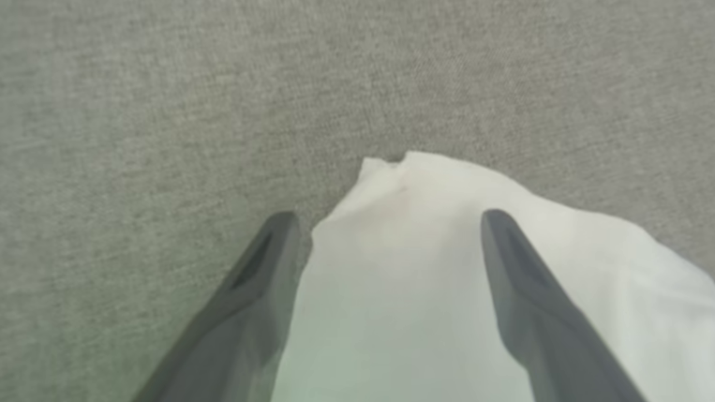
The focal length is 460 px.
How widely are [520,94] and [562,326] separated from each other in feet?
0.303

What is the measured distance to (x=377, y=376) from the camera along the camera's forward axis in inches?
4.92

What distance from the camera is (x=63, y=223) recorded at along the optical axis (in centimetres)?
12.5

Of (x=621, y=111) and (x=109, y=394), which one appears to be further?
(x=621, y=111)

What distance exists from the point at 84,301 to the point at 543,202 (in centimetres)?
12.6

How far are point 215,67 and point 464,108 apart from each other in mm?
75

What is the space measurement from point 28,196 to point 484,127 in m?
0.126

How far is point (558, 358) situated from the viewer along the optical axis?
0.221 feet

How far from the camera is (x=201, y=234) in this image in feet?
0.415

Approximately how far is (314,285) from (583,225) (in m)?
0.079

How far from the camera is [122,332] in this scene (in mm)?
120

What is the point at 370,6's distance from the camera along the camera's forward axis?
147 mm

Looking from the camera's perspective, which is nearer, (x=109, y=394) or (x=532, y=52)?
(x=109, y=394)

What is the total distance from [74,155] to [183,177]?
0.029 m

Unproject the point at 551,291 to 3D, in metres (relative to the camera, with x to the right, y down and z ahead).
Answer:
(0.033, 0.016, 0.077)

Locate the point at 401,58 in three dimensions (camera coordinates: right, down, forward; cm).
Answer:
(1.4, -4.5, 14.2)

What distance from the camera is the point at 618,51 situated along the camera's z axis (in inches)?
5.85

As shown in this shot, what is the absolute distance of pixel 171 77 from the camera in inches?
5.37

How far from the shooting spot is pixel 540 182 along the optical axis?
135 mm

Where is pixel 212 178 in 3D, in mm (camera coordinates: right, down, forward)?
(-39, -7, 130)
